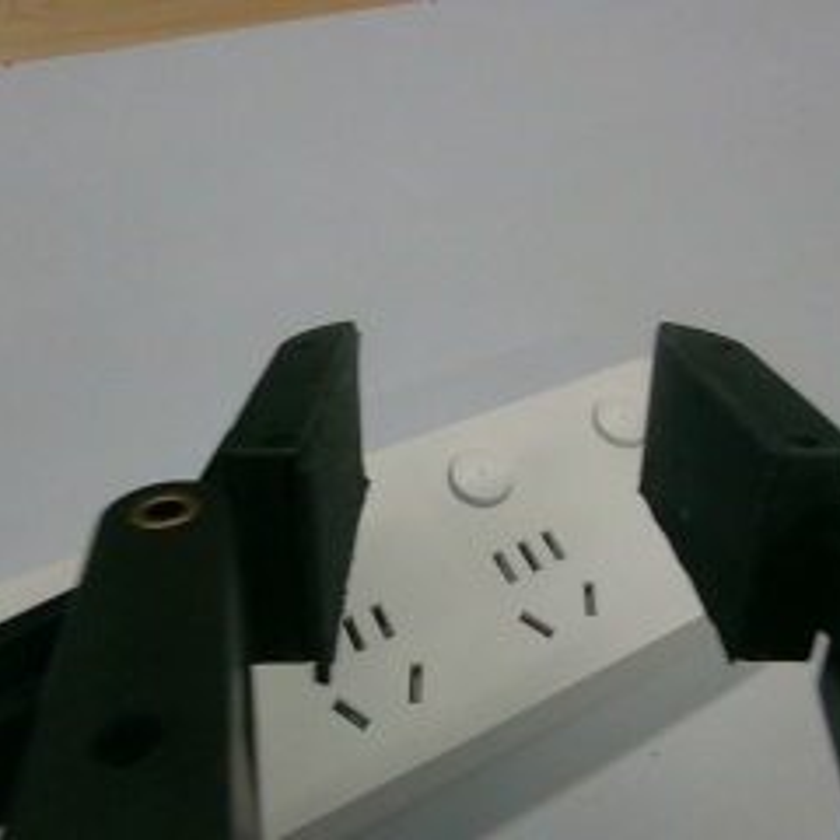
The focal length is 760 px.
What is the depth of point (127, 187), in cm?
27.6
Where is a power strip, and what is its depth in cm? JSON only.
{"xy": [519, 589], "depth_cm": 16.4}
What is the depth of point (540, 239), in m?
0.288
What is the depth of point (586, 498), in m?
0.181
